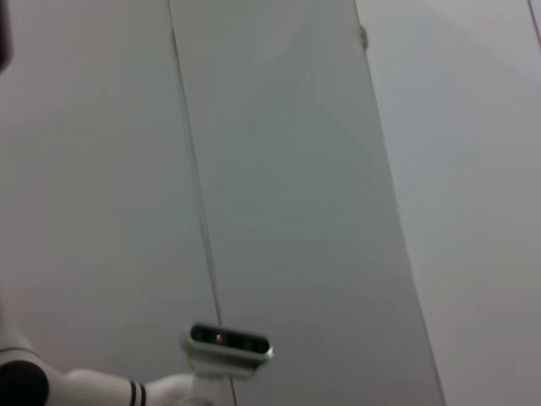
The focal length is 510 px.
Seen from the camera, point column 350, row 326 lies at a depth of 91.2 centimetres.
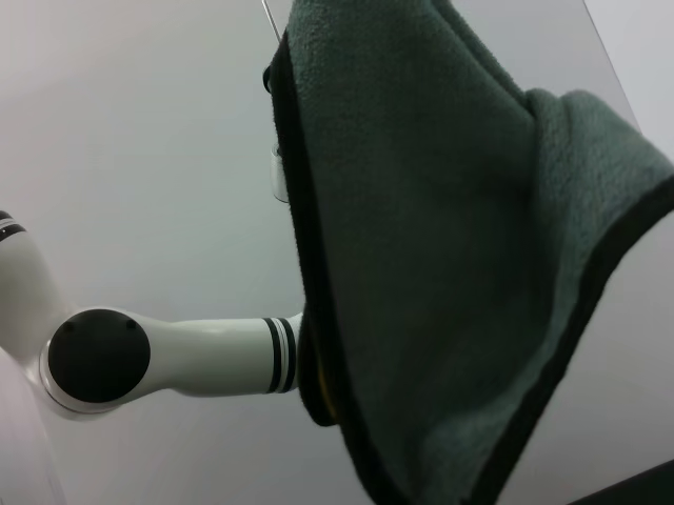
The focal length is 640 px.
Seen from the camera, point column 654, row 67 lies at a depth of 74.8 centimetres.
